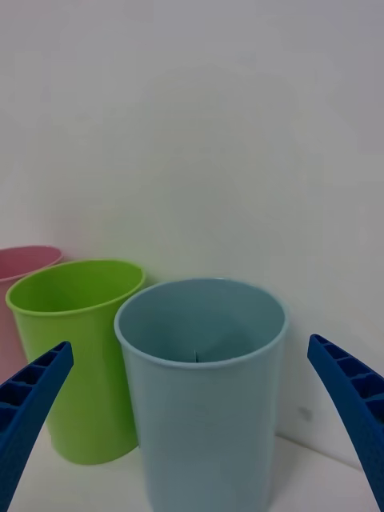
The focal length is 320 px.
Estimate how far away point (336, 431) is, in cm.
37.5
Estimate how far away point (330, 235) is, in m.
0.31
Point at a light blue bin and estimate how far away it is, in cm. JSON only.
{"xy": [208, 400], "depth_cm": 24.5}
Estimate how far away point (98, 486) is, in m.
0.37
